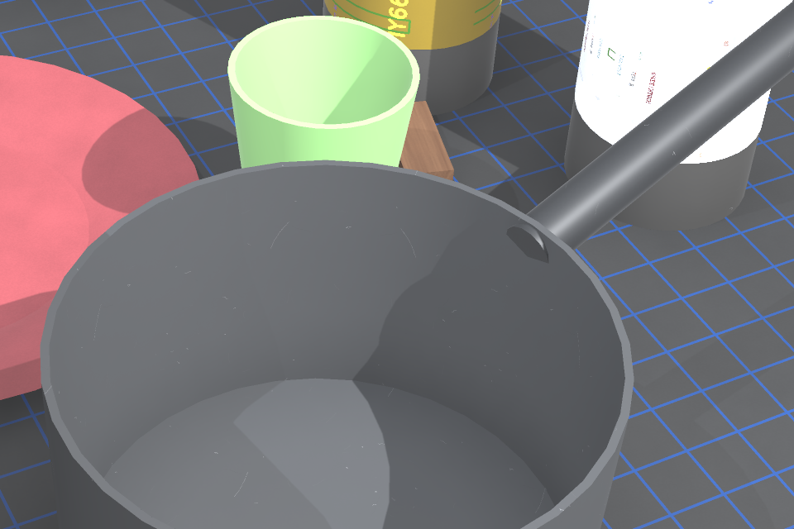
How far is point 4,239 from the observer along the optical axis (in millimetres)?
831

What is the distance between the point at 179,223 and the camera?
698 mm

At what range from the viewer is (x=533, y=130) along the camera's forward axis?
923 mm

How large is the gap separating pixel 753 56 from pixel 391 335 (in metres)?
0.182

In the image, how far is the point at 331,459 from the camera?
2.448 ft

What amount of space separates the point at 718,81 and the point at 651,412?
143 mm

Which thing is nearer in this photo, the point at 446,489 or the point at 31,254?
the point at 446,489

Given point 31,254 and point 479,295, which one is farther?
point 31,254

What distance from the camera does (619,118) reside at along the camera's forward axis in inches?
33.13

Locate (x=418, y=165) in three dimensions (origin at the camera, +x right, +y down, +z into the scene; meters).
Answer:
(0.010, -0.046, 0.876)

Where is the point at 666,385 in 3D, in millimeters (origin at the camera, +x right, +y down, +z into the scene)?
(114, 51, 796)

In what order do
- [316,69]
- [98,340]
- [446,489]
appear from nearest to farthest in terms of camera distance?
[98,340] < [446,489] < [316,69]

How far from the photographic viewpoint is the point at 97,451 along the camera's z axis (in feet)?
2.352

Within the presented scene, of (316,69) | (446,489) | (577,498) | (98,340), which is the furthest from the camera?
(316,69)

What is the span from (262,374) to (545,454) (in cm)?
12.3

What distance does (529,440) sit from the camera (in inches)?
29.26

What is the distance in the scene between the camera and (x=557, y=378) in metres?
0.710

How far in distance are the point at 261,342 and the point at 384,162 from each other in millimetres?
92

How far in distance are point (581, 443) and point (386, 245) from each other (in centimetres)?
10.8

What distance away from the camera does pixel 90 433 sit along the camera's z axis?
2.315 feet

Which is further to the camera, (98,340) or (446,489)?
(446,489)

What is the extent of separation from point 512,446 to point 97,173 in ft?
0.795

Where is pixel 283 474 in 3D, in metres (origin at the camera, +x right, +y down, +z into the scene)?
(-0.045, 0.083, 0.738)
